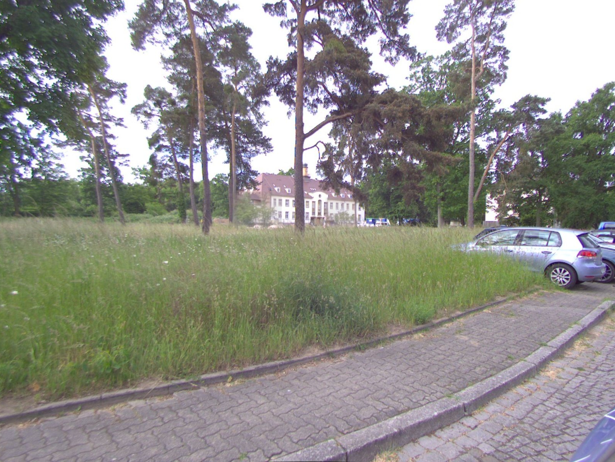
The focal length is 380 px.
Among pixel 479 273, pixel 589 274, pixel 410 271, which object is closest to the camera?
pixel 410 271

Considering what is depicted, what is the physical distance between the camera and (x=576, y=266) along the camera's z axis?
919 centimetres

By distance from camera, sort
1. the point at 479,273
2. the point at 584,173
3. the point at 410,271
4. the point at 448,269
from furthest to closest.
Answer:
1. the point at 584,173
2. the point at 479,273
3. the point at 448,269
4. the point at 410,271

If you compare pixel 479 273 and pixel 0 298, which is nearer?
pixel 0 298

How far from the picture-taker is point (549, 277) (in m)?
8.99

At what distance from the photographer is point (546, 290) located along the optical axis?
8.08 m

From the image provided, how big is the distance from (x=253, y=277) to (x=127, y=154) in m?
51.6

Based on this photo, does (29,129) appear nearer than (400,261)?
No

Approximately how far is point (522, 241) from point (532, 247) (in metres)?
0.43

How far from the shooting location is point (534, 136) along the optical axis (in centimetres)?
5087

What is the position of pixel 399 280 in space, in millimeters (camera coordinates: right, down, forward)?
(1434, 739, 5960)

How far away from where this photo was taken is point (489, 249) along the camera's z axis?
8718mm

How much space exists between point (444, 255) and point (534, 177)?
69567mm

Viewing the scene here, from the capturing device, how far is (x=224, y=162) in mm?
55788

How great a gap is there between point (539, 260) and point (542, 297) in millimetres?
2598

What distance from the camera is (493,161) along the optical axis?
5609 centimetres

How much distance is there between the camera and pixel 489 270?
26.1ft

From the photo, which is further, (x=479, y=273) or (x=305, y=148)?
(x=305, y=148)

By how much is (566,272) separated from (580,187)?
64054 mm

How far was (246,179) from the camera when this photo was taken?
53226mm

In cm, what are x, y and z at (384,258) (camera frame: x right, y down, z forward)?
(132, 45, 659)

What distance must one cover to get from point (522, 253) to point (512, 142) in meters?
55.0

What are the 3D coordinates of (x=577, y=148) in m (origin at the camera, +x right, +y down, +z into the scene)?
(51.87, -15.37, 72.93)
